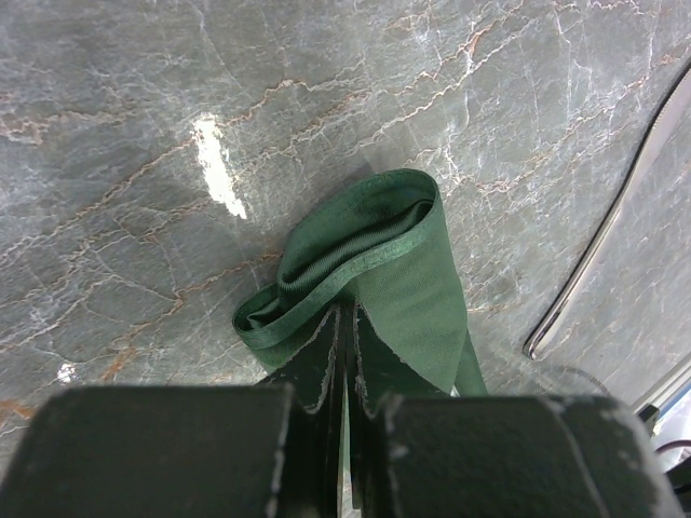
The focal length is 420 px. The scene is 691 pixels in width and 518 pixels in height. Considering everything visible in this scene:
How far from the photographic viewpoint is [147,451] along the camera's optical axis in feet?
0.102

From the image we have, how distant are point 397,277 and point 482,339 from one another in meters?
0.107

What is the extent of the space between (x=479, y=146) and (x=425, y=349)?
0.089m

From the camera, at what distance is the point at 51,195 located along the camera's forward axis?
10.4 cm

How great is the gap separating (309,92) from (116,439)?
11.9 cm

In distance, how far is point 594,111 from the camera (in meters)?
0.216

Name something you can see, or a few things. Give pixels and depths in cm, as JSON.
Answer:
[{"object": "thin silver bar", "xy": [604, 227], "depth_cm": 26.7}]

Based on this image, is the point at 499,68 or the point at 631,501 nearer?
the point at 631,501

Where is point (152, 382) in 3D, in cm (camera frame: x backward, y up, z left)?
(-13.8, -4.0, 6.5)

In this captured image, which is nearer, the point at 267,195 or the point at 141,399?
the point at 141,399

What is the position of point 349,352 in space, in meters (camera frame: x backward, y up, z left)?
(-0.102, -0.022, 0.001)

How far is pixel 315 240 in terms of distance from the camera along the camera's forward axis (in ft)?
0.474

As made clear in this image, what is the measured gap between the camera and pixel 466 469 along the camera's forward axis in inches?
1.20

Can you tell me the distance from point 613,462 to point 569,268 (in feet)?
0.850

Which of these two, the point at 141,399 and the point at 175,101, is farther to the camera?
the point at 175,101

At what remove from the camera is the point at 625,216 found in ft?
0.914

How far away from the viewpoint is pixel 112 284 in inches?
4.72

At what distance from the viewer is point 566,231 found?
244 mm
